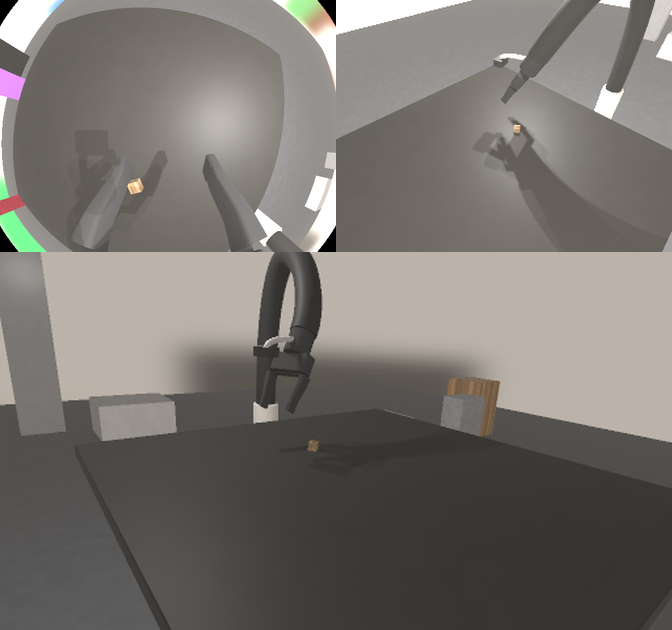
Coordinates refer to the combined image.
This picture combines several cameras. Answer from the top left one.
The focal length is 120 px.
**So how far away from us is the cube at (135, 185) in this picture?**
0.199 m.

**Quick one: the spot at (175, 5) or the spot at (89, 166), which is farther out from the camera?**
The spot at (175, 5).

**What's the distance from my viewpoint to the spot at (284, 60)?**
0.910 m.

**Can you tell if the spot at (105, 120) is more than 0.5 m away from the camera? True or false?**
False.

